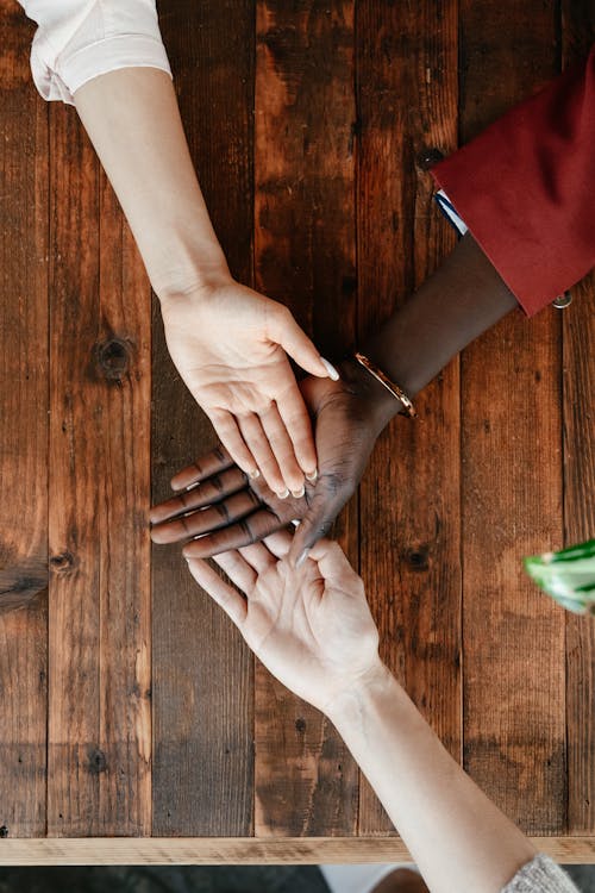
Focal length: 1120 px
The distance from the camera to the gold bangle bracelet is 84.6 centimetres.
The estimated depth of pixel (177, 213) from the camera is 80.2 centimetres.
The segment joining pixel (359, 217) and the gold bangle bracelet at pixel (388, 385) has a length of 14.6 centimetres.
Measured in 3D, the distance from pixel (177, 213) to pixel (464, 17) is 29.6 centimetres.
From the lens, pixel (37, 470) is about 89.5 centimetres away.
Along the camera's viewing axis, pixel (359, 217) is 89.5 centimetres out.
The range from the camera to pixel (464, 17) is 89.5 centimetres.
